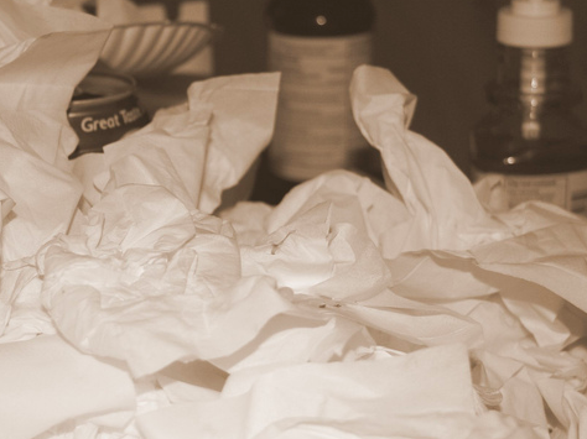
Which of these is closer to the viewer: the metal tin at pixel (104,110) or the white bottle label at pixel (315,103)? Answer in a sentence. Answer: The metal tin at pixel (104,110) and the white bottle label at pixel (315,103) differ in depth, and the closer of them is the metal tin.
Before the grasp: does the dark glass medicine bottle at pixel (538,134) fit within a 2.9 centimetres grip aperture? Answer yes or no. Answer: no
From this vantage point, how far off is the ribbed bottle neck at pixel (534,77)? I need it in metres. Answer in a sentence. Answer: Seen from the camera, the ribbed bottle neck at pixel (534,77) lies at a depth of 0.816 metres.
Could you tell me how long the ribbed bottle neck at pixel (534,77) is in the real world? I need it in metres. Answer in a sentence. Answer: From one end to the other, the ribbed bottle neck at pixel (534,77) is roughly 0.042 metres.
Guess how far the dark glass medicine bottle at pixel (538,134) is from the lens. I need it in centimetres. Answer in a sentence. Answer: In this image, the depth of the dark glass medicine bottle at pixel (538,134) is roughly 83.7 centimetres.
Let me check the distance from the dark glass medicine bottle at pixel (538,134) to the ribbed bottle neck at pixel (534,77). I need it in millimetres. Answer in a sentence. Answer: Measured point to point, the dark glass medicine bottle at pixel (538,134) and the ribbed bottle neck at pixel (534,77) are 36 millimetres apart.
